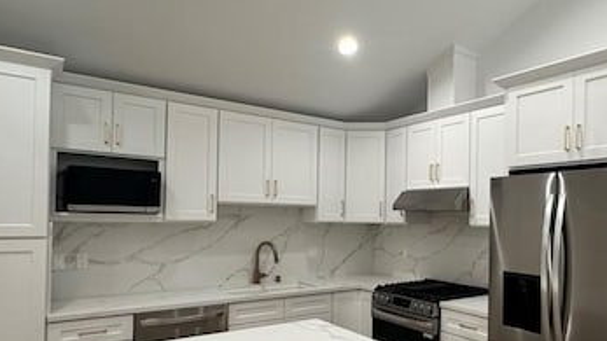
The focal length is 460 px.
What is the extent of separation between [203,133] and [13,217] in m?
1.31

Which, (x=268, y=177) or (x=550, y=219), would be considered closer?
(x=550, y=219)

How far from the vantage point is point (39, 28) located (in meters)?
3.23

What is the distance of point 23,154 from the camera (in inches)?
117

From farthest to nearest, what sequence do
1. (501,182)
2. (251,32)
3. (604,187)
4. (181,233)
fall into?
(181,233) > (251,32) > (501,182) > (604,187)

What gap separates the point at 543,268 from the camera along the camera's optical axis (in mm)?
2137

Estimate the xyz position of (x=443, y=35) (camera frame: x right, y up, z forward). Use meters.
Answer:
(1.10, 1.04, 3.50)

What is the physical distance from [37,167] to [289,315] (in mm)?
1922

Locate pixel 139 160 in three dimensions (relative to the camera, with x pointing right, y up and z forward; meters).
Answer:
(-1.12, 0.05, 3.62)

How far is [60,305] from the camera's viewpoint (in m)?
3.28

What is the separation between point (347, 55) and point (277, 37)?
560 millimetres

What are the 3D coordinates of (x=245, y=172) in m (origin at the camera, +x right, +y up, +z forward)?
(-0.42, -0.03, 3.88)

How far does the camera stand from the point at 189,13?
319 centimetres

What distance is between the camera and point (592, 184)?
77.9 inches

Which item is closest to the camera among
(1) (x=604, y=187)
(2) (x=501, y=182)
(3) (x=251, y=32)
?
(1) (x=604, y=187)

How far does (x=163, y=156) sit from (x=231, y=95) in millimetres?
784

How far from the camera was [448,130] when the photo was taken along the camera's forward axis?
349 centimetres

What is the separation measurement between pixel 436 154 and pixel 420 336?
1.43 m

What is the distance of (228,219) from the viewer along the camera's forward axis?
13.6 feet

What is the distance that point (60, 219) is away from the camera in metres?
3.31

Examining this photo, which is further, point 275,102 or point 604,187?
point 275,102

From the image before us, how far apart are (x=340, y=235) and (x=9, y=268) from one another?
8.65 feet

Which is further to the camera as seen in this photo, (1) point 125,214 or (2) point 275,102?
(2) point 275,102
